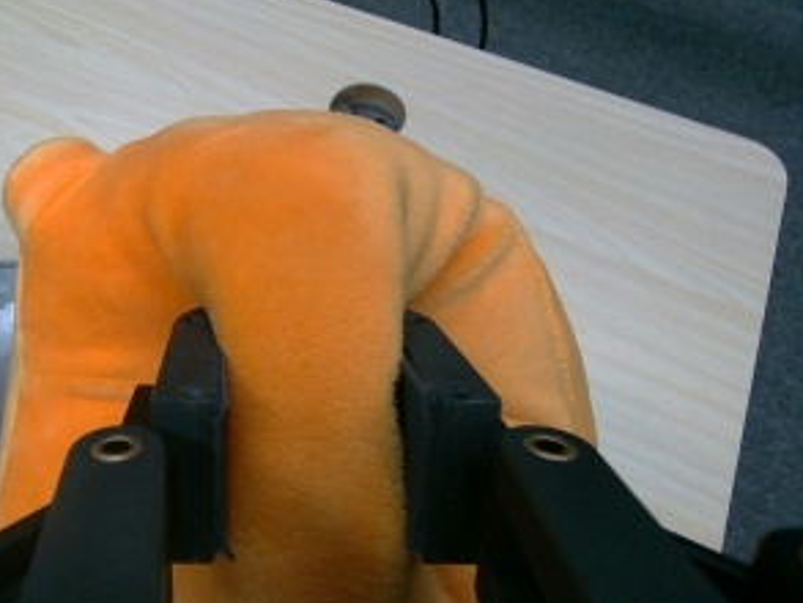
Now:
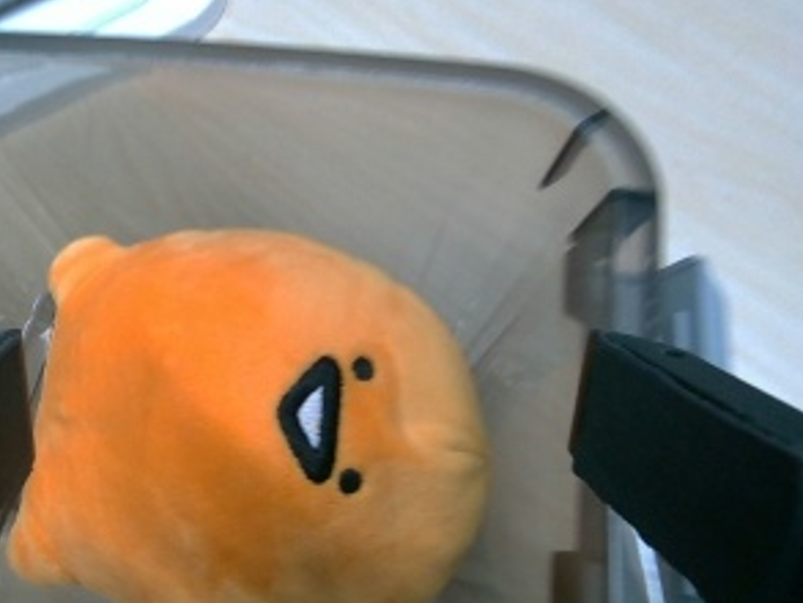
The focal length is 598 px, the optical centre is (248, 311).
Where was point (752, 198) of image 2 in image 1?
hidden
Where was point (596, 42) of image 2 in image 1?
[113, 78]
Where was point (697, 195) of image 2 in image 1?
hidden
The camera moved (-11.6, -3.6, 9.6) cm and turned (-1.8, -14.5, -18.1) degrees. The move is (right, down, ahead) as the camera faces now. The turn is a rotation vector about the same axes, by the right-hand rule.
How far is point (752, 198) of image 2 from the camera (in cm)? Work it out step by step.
Match in image 1: hidden, so can't triangulate
Estimated depth ≈ 26.5 cm
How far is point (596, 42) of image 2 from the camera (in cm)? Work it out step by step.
Match in image 1: (113, 78)
Lens distortion: small
With the camera's turn undone = (113, 78) rotated by (1.8, 14.5, 18.1) degrees = (345, 52)
Disparity in x = 345 - 596 = -251 px
Pixels from centre = 345 - 248 = 97 px
Depth = (focal length · move right - pixels from centre · move ahead) / disparity = (598 · (-11.6) - 97 · 9.6) / (-251) = (-6936.8 - 931.2) / (-251) = -7868 / (-251) = 31.3 cm
